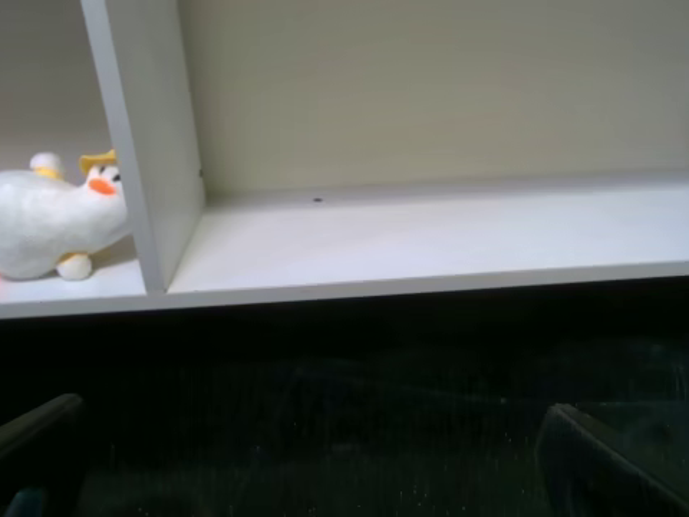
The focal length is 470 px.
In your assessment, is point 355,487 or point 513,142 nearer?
point 355,487

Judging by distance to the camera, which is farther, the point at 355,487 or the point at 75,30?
the point at 75,30

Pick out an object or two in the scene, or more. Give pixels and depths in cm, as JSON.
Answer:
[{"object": "plush ducks", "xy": [39, 223], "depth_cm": 30.2}, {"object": "white divider", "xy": [145, 144], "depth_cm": 28.7}]

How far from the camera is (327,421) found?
1.068 feet

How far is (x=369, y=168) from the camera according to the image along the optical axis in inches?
19.00

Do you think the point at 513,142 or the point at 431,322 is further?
the point at 513,142

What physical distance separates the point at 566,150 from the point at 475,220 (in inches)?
6.51

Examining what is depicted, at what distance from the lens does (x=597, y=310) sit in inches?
17.32

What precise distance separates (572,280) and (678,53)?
292mm

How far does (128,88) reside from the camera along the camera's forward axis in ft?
0.861

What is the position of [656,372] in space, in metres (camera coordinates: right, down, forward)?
(0.235, 0.086, 0.368)

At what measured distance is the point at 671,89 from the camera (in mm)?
482

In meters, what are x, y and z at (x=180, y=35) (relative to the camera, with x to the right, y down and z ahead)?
(-0.141, -0.191, 0.395)

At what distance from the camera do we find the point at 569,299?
18.02 inches

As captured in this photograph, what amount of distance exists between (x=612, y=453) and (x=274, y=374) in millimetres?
314

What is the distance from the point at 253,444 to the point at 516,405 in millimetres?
185

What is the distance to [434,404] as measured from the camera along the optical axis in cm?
33.9

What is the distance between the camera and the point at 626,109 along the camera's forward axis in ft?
1.591
